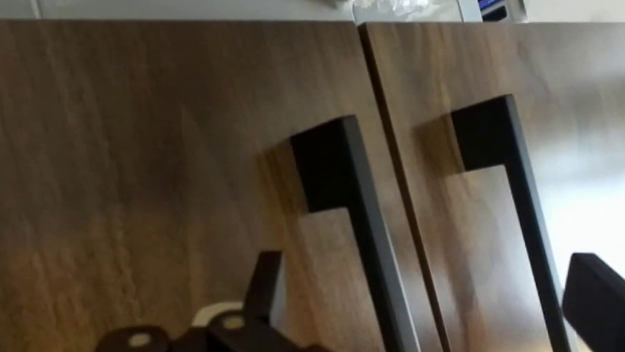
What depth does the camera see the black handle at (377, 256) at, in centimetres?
~19.2 centimetres.

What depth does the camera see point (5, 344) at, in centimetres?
~14.8 centimetres.

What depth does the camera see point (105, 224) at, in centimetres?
~17.0 centimetres.

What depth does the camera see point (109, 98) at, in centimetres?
~17.9 centimetres.

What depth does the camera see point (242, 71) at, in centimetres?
~21.1 centimetres.

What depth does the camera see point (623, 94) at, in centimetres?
~41.1 centimetres.

